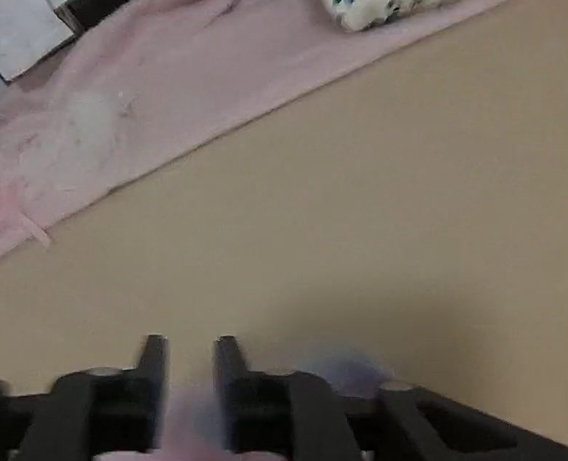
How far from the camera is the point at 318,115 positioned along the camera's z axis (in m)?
0.462

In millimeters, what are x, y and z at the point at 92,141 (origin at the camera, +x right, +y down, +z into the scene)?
(-215, -101, 583)

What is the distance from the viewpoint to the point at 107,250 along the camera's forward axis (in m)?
0.471

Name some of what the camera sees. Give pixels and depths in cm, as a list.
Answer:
- table (410, 198): 34.6 cm
- pink blanket (192, 68): 61.0 cm

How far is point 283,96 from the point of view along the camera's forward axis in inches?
19.73

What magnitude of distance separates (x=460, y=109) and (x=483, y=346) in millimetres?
198

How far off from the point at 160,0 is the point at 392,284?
553 millimetres

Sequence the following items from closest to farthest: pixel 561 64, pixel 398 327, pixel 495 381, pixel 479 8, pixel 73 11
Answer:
pixel 495 381 < pixel 398 327 < pixel 561 64 < pixel 479 8 < pixel 73 11

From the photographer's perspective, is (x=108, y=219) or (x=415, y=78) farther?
(x=108, y=219)

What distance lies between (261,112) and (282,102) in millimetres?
22

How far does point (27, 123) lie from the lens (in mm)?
735

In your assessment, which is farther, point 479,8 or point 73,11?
point 73,11

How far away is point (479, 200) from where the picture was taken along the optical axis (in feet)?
1.037

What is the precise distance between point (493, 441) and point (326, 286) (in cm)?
25.2

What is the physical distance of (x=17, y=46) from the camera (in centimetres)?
62.6

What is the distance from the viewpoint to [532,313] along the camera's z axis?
9.80 inches

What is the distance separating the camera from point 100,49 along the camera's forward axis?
66.8cm

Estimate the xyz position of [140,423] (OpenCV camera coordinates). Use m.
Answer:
(-0.024, 0.034, 0.089)
